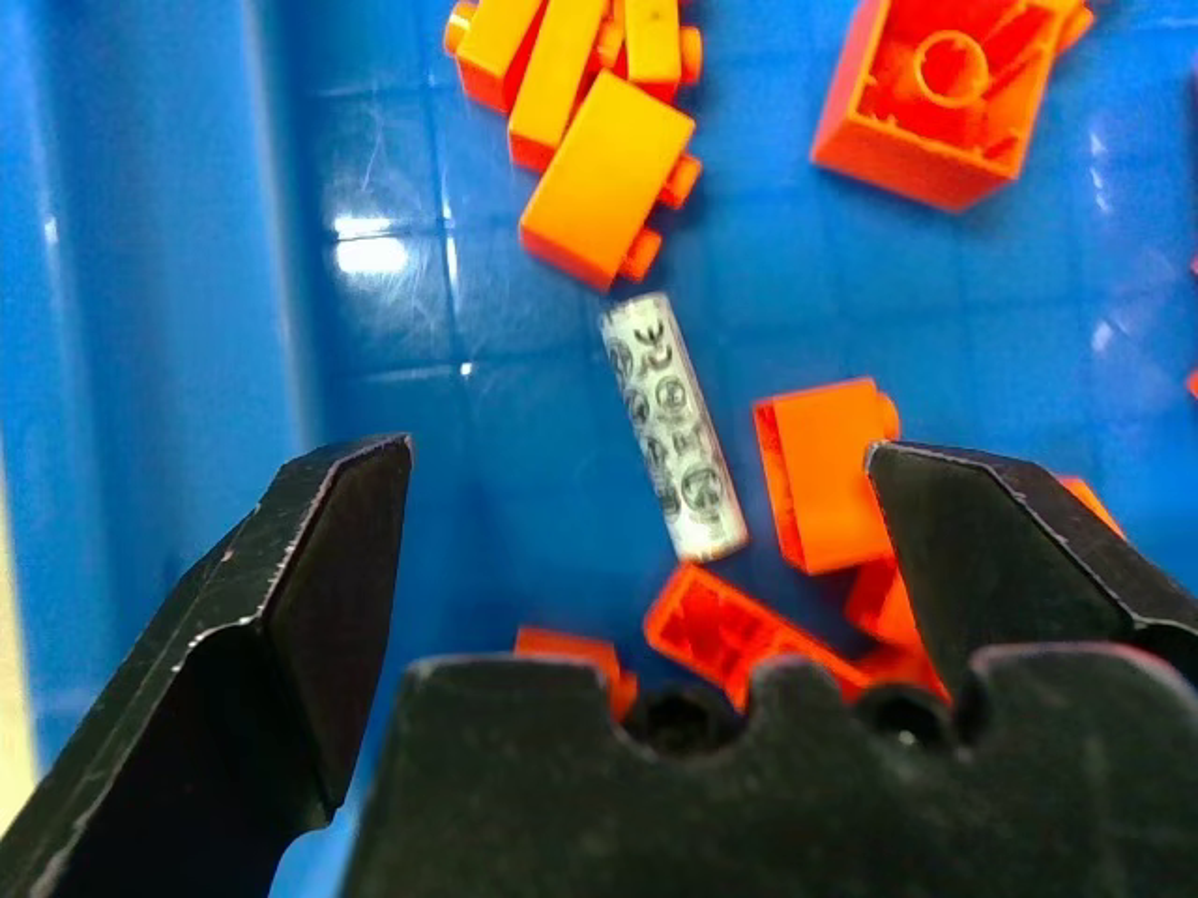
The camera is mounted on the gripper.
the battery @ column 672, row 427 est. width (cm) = 1.3
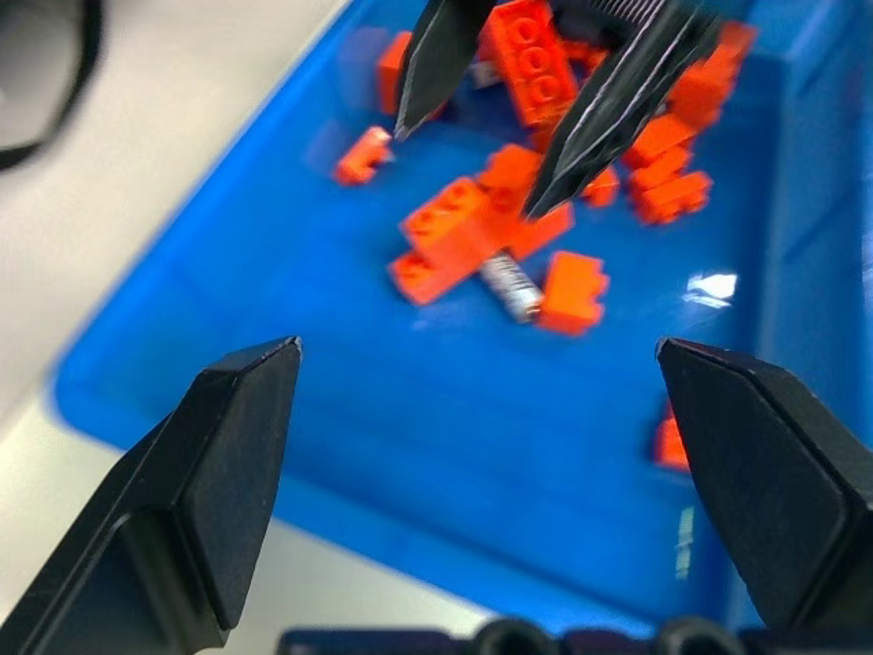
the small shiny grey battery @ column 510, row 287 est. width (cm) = 1.4
